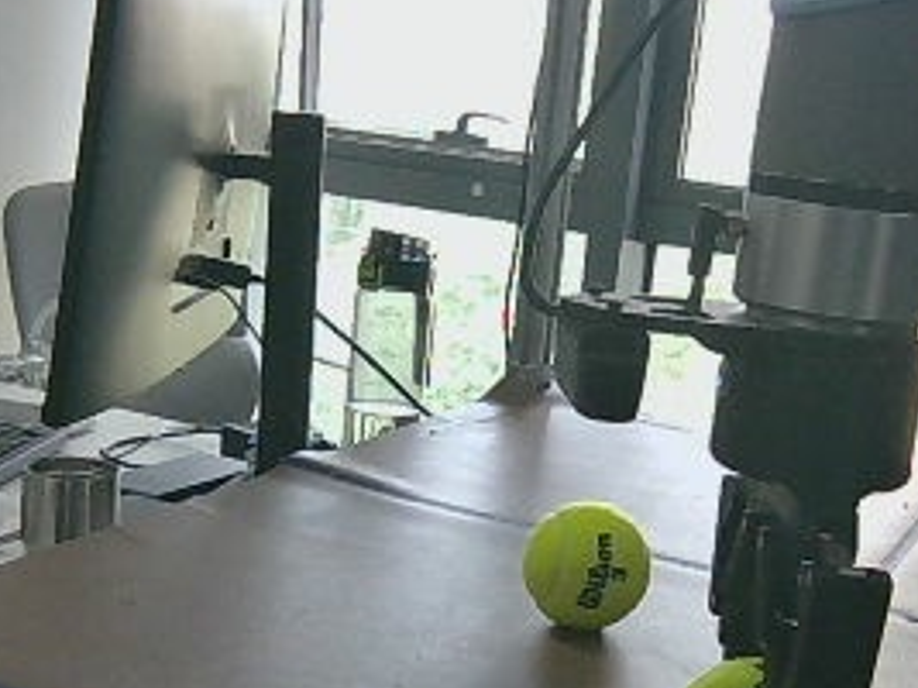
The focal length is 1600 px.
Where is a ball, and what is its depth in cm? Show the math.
Position in the image: (586, 565)
Edges: (524, 565), (648, 565)
Apparent size = 648 − 524 = 124 px
Physical size ≈ 6.4 cm
Distance = focal length × physical size / apparent size = 1600 × 6.4 / 124 = 82.6 cm
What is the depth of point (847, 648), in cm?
48.8
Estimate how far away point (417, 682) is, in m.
0.754
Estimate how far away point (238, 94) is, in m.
1.291
